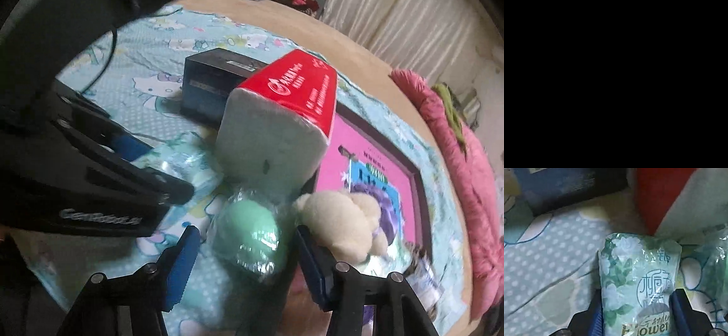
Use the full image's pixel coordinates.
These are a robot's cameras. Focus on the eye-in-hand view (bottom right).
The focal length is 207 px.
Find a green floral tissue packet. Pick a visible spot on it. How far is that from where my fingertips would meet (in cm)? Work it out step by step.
Where the fingertips would meet: at (640, 295), depth: about 13.1 cm
Green floral tissue packet: at (639, 303), depth: about 10.1 cm
Ahead = object depth - fingertip depth = 10.1 - 13.1 = -3.0 cm
Right of the fingertips: about 0.0 cm
Down from the fingertips: about -0.4 cm
Straight-line distance = sqrt(ahead^2 + right^2 + down^2) = sqrt((-3.0)^2 + 0.0^2 + (-0.4)^2) = 3.0 cm
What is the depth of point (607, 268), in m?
0.11
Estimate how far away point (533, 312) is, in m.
0.11
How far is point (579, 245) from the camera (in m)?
0.13
